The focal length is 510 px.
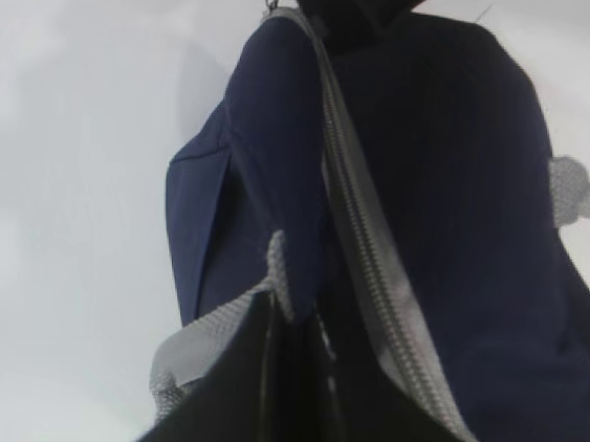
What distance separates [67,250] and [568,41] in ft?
1.29

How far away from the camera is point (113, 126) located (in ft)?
1.26

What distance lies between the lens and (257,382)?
81mm

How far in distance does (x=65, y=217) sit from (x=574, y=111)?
0.38 m

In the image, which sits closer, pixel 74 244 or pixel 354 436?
pixel 354 436

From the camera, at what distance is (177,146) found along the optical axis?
381 mm

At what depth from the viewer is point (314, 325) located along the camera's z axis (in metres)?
0.10

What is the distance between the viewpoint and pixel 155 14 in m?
0.38

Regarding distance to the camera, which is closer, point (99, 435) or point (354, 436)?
point (354, 436)

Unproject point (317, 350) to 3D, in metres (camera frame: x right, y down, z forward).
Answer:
(0.004, 0.024, 0.099)

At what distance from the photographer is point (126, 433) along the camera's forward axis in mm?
383

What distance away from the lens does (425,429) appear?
0.229ft

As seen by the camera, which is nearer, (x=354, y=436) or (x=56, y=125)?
(x=354, y=436)

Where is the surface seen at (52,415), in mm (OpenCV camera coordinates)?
(-178, 143, 387)

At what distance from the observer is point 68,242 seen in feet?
1.27

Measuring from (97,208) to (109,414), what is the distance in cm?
15.0

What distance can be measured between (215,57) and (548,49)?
0.24m

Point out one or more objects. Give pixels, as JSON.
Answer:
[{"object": "grey webbing handle", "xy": [210, 339]}]
